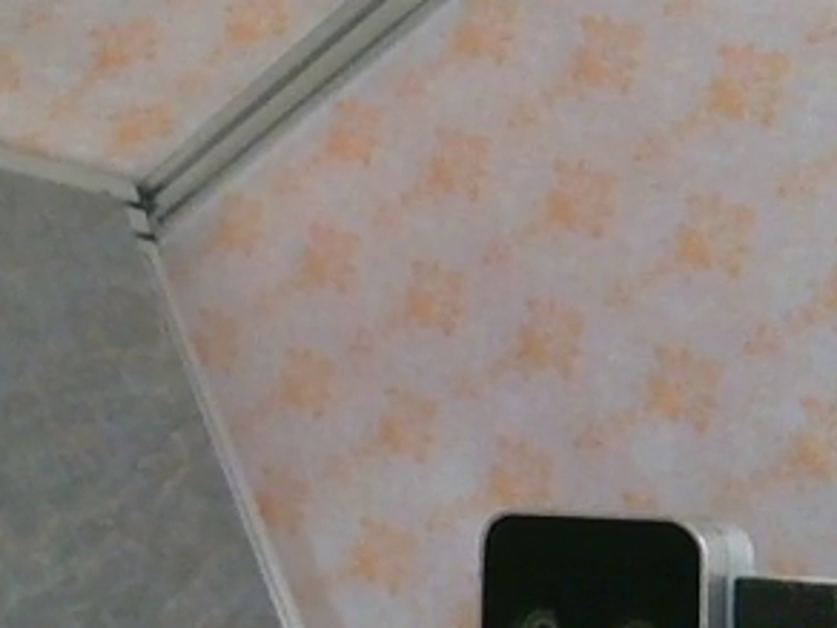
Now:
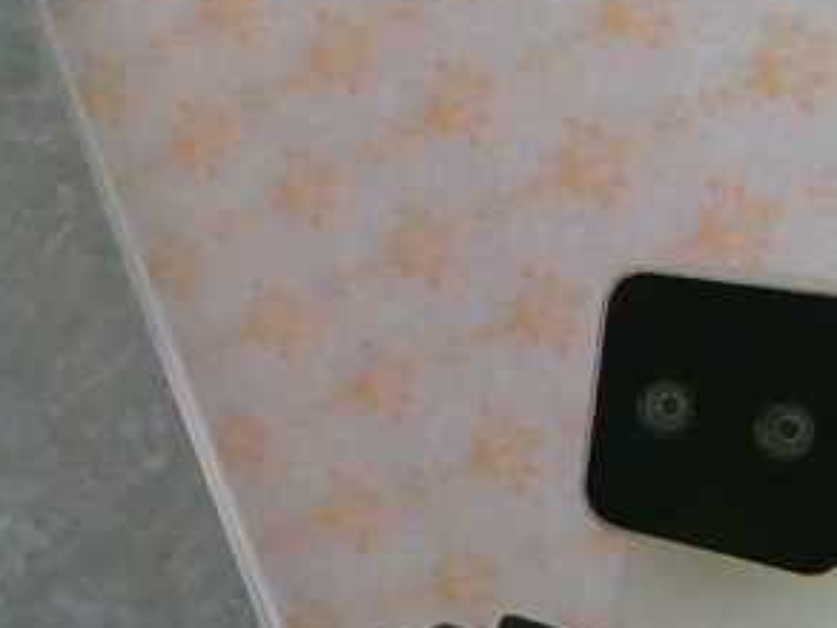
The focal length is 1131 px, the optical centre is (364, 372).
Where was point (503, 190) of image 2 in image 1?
[598, 419]
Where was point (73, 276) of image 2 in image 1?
[186, 519]
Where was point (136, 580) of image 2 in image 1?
out of view
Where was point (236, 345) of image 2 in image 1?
[345, 581]
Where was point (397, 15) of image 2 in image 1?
[486, 260]
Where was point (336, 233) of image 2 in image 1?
[438, 467]
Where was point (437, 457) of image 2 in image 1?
out of view
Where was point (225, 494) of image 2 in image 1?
out of view
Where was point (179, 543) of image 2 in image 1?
out of view
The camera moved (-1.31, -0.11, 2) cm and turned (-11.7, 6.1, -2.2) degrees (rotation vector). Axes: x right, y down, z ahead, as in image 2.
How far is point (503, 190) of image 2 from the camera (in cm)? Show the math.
Same point in image 1: (598, 419)
Lens distortion: small
With the camera's turn undone = (598, 419) rotated by (11.7, -6.1, 2.2) degrees = (479, 194)
Parallax in x = 479 − 503 = -24 px
Pixels from centre = 479 − 364 = 115 px
Depth = (focal length × move right − pixels from centre × move ahead) / parallax = (1131 × (-1.31) − 115 × 2) / (-24) = (-1481.61 − 230) / (-24) = -1711.61 / (-24) = 71.3 cm
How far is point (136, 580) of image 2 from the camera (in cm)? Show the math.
Same point in image 1: out of view, so can't triangulate
Estimated depth ≈ 63.2 cm
